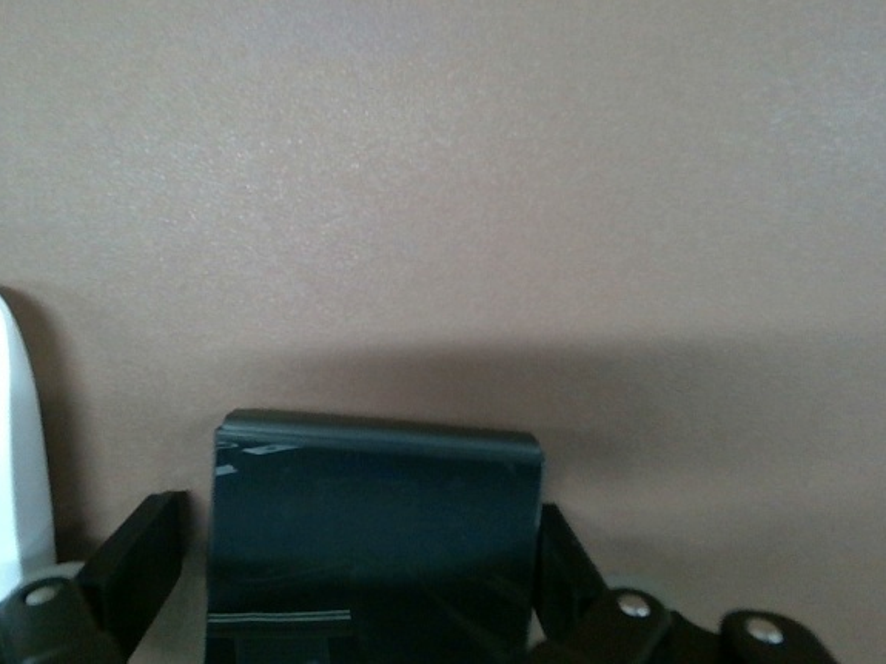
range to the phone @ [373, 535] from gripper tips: 36 mm
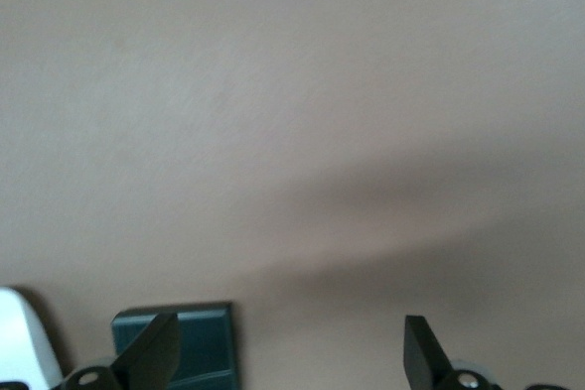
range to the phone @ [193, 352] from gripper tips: 112 mm
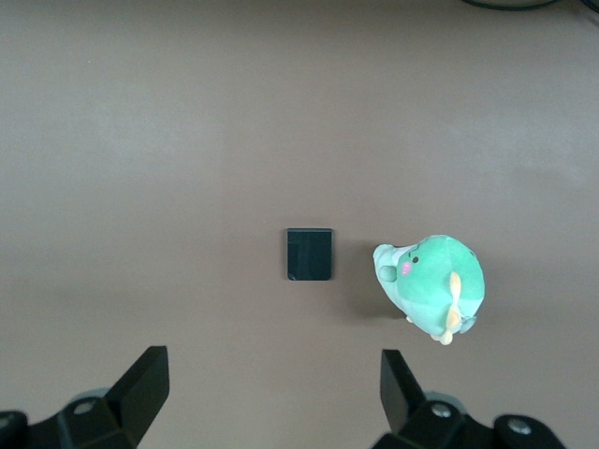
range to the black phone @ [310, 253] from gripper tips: 425 mm
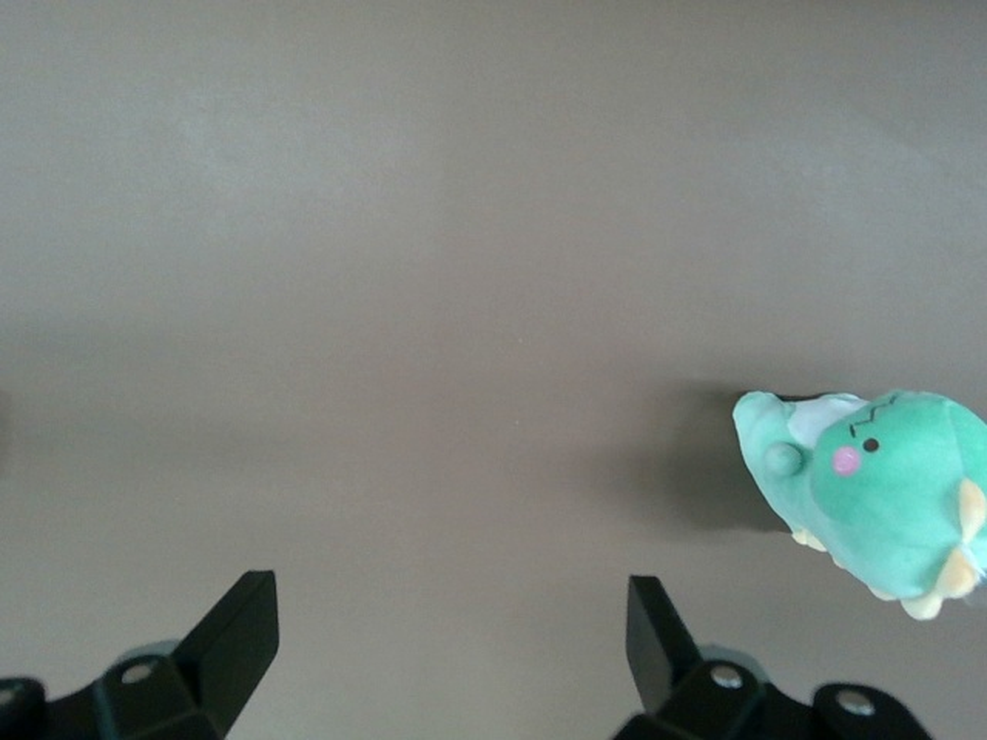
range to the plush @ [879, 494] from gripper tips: 285 mm
